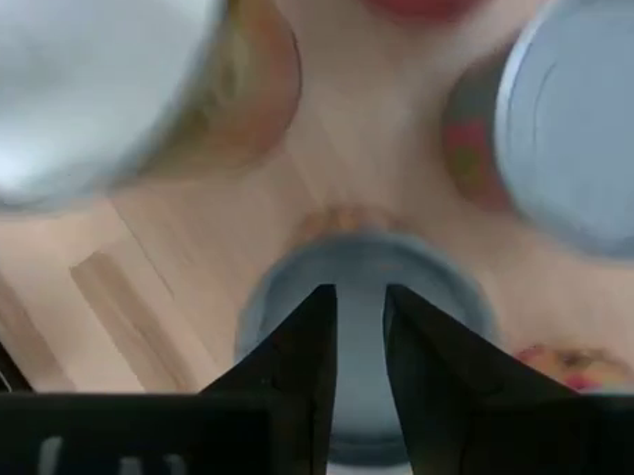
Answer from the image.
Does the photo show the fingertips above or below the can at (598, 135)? Below
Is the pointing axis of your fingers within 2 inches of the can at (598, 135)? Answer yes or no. No
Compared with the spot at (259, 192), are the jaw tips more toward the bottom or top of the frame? Bottom
